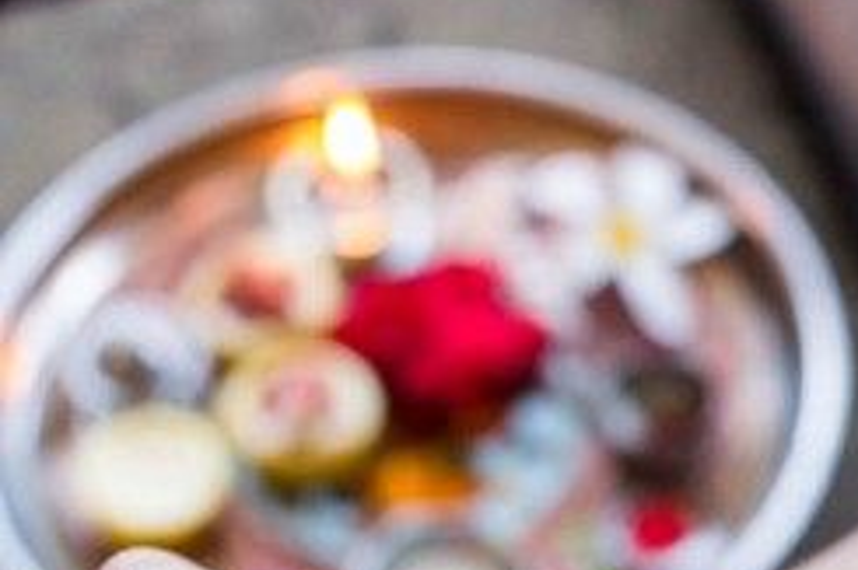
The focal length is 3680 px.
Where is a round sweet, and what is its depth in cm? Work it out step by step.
Position in the image: (302, 410)
Edge pixels: (218, 393), (383, 428)
Size in the image = √((383 - 218)² + (428 - 393)²) = 169 px
Real size ≈ 4.3 cm
Distance from the camera = focal length · real size / size in the image = 3680 · 4.3 / 169 = 93.6 cm
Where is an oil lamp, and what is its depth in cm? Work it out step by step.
Position in the image: (355, 190)
Edge pixels: (299, 145), (429, 253)
Size in the image = √((429 - 299)² + (253 - 145)²) = 169 px
Real size ≈ 4.5 cm
Distance from the camera = focal length · real size / size in the image = 3680 · 4.5 / 169 = 98.0 cm
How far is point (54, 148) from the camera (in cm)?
99.1
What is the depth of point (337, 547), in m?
0.929
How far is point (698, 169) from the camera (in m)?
0.981
